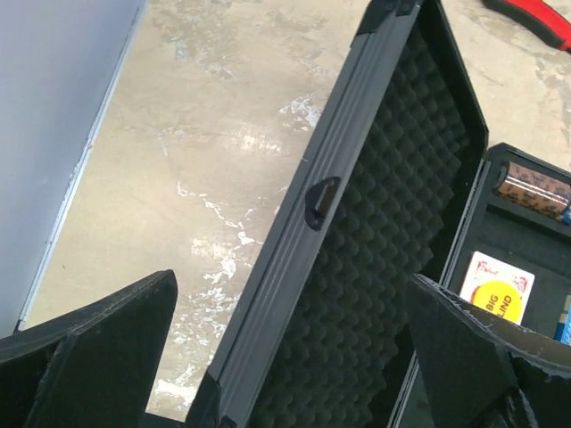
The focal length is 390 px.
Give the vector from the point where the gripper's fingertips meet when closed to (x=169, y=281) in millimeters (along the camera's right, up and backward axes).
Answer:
(-44, 1, 6)

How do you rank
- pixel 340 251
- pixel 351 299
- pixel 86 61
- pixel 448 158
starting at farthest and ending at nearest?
pixel 86 61 → pixel 448 158 → pixel 351 299 → pixel 340 251

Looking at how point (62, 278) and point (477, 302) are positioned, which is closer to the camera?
point (477, 302)

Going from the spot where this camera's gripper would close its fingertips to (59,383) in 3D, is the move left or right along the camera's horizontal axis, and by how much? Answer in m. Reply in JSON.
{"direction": "left", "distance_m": 0.048}

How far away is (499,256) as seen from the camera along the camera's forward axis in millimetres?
377

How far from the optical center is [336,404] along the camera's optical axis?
0.300m

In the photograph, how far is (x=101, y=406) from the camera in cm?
9.6

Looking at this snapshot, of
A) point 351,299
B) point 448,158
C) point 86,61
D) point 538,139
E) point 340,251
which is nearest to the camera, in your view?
point 340,251

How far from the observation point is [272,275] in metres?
0.219

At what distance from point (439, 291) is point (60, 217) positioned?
42.7cm

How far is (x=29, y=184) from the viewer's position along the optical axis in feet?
1.288

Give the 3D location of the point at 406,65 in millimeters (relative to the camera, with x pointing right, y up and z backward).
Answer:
(85, 104, -266)

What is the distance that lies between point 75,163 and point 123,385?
1.289 ft

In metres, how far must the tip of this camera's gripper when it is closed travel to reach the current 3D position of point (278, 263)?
0.072

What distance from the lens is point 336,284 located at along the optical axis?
0.267m

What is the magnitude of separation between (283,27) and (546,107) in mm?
339

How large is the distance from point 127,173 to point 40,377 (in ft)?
1.276

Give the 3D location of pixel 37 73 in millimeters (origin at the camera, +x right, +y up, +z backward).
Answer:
(-225, 128, -362)

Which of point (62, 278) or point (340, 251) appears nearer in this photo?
point (340, 251)

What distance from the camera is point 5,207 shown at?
0.371 meters

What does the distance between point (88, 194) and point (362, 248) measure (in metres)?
0.312

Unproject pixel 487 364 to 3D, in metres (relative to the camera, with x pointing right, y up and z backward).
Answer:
(0.043, -0.032, -0.078)

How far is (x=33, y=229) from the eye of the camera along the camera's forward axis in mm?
414

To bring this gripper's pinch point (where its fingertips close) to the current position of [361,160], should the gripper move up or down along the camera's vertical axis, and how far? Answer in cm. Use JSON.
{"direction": "up", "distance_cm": 6.1}

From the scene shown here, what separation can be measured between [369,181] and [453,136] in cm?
13.0

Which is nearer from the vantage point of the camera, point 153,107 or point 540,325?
point 540,325

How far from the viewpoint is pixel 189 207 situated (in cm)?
43.0
